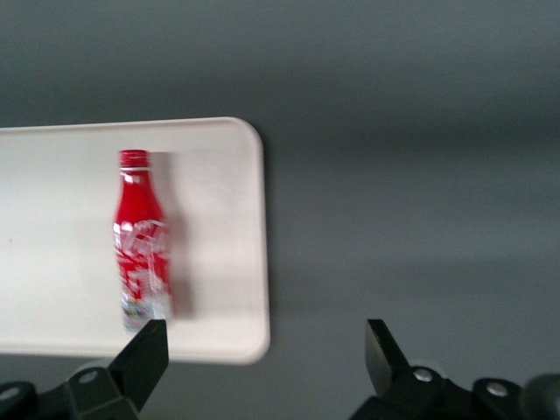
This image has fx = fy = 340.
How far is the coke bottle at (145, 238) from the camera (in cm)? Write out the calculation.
Physical size ≈ 5.1 cm
Endpoints: (114, 242), (166, 237)
Size in the image = √((166 − 114)² + (242 − 237)²) = 52 px
Depth = focal length × physical size / size in the image = 340 × 5.1 / 52 = 33.3 cm
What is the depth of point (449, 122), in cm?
34.1
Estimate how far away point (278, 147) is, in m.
0.36
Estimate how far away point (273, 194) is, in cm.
36.7
